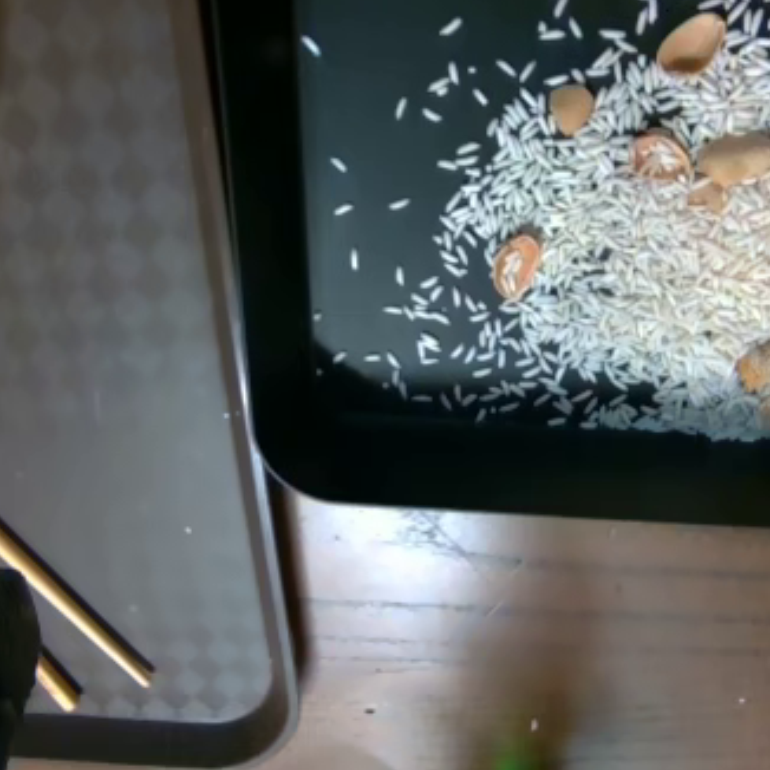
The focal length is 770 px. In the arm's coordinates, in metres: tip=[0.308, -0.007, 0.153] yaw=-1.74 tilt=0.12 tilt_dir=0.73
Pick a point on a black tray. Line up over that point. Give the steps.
Black tray: at (360, 447)
Going straight down, the gripper lands at: (455, 295)
Error right in the picture ≈ -0.031 m
Error up in the picture ≈ -0.052 m
Picture right, in the arm's axes = (cos(yaw), sin(yaw)) = (cos(-1.74), sin(-1.74)) = (-0.168, -0.986)
Picture up, in the arm's axes = (-sin(yaw), cos(yaw)) = (0.986, -0.168)
Move = error right × picture right + error up × picture up = -0.031 × (-0.168, -0.986) + (-0.052) × (0.986, -0.168) = (-0.046, 0.039) m
Target = tip + move = (0.308, -0.007) + (-0.046, 0.039) = (0.262, 0.032) m
Length of the move = √((-0.046)² + 0.039²) = 0.060 m
Lined up already (within 0.02 m)? 0.060 ≥ 0.02, so no
